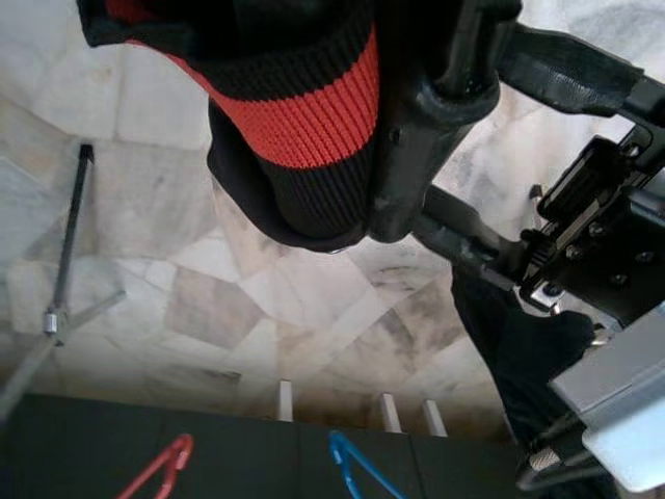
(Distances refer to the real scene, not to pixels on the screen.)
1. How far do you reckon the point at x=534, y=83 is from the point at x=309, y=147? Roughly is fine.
10 cm
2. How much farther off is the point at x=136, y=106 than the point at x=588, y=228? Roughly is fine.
70 cm
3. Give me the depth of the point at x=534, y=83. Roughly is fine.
13 cm
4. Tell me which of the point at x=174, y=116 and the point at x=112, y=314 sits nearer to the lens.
the point at x=174, y=116
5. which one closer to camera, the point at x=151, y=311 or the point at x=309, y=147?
the point at x=309, y=147
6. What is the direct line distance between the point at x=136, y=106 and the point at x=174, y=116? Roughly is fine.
7 cm
